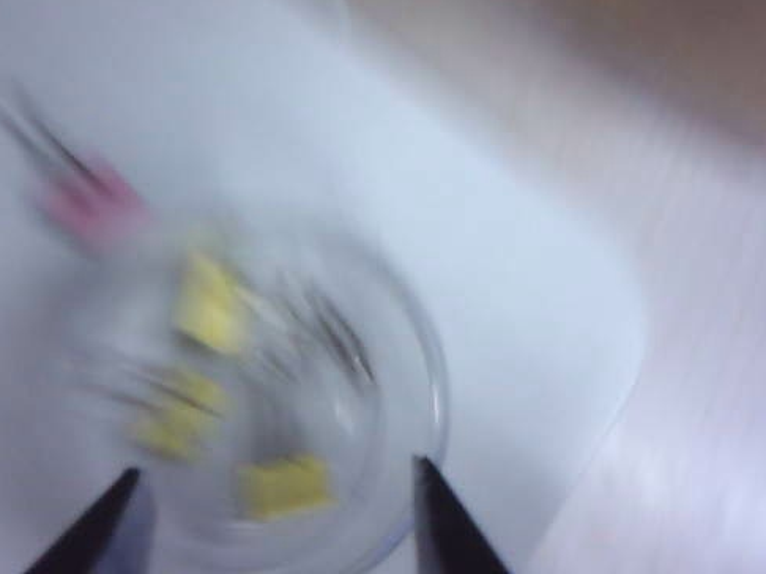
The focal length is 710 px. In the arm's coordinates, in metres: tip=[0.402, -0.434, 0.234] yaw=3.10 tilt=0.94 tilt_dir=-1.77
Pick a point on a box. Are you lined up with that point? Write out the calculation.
Box: pixel (386, 339)
Spot straight below the gripper: (210, 501)
Error right in the image ≈ 0.058 m
Error up in the image ≈ 0.056 m
Image right, in the arm's axes = (cos(yaw), sin(yaw)) = (cos(3.10), sin(3.10)) = (-0.999, 0.042)
Image up, in the arm's axes = (-sin(yaw), cos(yaw)) = (-0.042, -0.999)
Move = error right · image right + error up · image up = 0.058 · (-0.999, 0.042) + 0.056 · (-0.042, -0.999) = (-0.060, -0.054) m
Target = tip + move = (0.402, -0.434) + (-0.060, -0.054) = (0.342, -0.488) m
Length of the move = √((-0.060)² + (-0.054)²) = 0.081 m
Lined up (within 0.02 m)? 0.081 ≥ 0.02, so no
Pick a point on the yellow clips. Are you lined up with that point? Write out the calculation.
Yellow clips: pixel (284, 488)
Spot straight below the gripper: (210, 501)
Error right in the image ≈ 0.023 m
Error up in the image ≈ 0.005 m
Image right, in the arm's axes = (cos(yaw), sin(yaw)) = (cos(3.10), sin(3.10)) = (-0.999, 0.042)
Image up, in the arm's axes = (-sin(yaw), cos(yaw)) = (-0.042, -0.999)
Move = error right · image right + error up · image up = 0.023 · (-0.999, 0.042) + 0.005 · (-0.042, -0.999) = (-0.023, -0.004) m
Target = tip + move = (0.402, -0.434) + (-0.023, -0.004) = (0.379, -0.438) m
Length of the move = √((-0.023)² + (-0.004)²) = 0.023 m
Lined up (within 0.02 m)? 0.023 ≥ 0.02, so no
